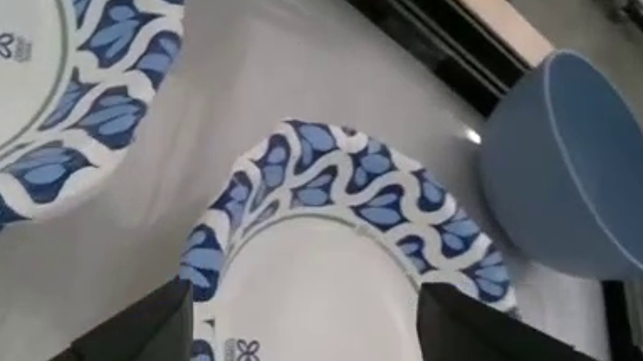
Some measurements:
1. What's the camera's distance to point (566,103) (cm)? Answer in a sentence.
The depth is 39.5 cm.
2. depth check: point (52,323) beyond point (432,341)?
Yep
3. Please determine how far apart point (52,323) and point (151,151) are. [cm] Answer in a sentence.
My estimate is 8.2 cm.
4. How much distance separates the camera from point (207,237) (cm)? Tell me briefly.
Maybe 16.9 cm.
